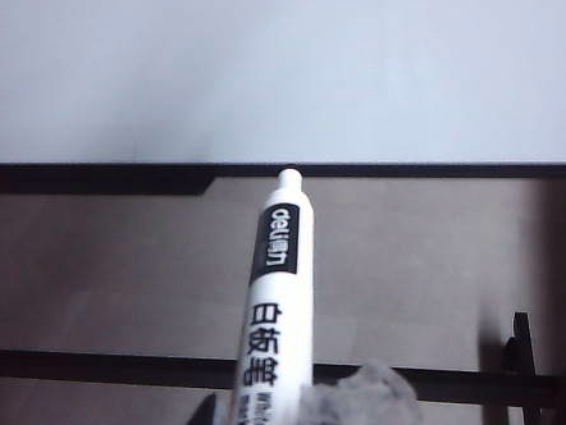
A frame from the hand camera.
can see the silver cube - No
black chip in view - No
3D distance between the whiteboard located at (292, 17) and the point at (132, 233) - 1289 mm
